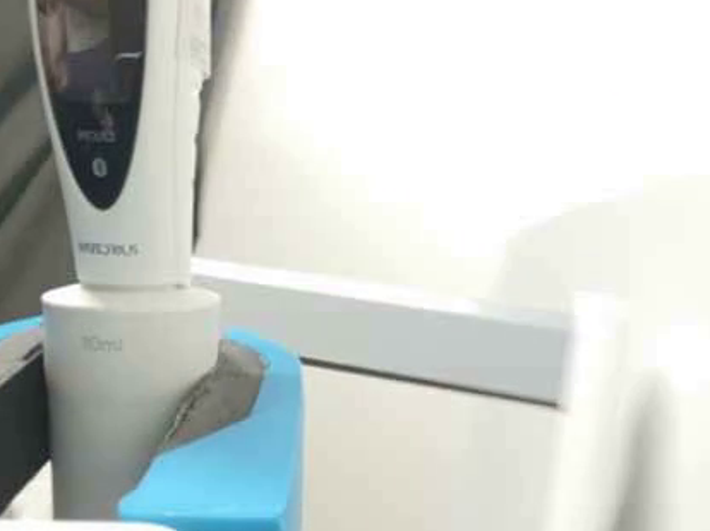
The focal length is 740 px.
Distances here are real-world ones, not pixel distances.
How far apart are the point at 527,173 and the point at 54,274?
2.300 ft

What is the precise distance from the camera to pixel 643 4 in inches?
37.45

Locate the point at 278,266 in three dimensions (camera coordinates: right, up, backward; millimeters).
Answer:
(-123, -2, -1211)

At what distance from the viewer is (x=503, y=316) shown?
0.389 m

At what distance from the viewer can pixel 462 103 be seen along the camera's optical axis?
3.771ft

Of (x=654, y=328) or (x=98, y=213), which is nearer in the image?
(x=98, y=213)

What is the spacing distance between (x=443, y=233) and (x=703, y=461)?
0.807 m

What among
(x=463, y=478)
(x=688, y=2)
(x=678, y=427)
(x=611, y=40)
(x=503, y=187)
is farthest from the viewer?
(x=503, y=187)

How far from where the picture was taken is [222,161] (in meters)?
1.286

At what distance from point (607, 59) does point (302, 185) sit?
0.501 meters

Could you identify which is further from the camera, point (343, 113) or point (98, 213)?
point (343, 113)

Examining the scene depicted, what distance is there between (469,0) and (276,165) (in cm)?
40.1

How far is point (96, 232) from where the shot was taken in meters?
0.114

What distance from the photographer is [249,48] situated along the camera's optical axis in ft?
4.285

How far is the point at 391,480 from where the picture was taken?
45.67 inches

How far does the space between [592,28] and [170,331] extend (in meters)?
1.023

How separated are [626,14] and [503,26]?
21.7cm

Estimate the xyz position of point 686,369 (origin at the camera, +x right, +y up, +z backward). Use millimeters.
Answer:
(163, -51, -363)

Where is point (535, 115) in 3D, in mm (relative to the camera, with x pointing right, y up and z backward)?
(265, 220, -1096)

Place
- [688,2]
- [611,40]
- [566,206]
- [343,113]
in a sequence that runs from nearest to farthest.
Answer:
[566,206] < [688,2] < [611,40] < [343,113]

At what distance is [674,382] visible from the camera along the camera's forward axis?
1.213ft

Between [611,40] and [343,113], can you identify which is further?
[343,113]

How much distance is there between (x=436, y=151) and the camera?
1150 millimetres
